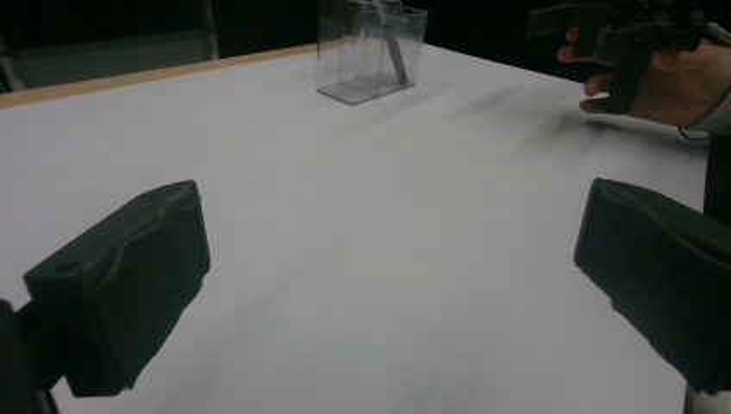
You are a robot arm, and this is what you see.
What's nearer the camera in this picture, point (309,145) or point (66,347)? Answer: point (66,347)
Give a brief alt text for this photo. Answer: Open gripper over a white table with a clear container
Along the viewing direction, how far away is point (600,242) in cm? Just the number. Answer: 7.7
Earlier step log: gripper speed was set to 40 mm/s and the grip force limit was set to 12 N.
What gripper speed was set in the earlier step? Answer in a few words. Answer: 40 mm/s
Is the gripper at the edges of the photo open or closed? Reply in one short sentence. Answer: The gripper is open.
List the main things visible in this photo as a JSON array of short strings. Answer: ["white tabletop", "clear plastic container", "dark gripper fingers", "human hand", "dark device by the hand"]
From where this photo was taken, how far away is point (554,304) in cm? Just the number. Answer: 20.4
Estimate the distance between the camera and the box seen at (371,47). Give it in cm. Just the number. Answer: 38.7
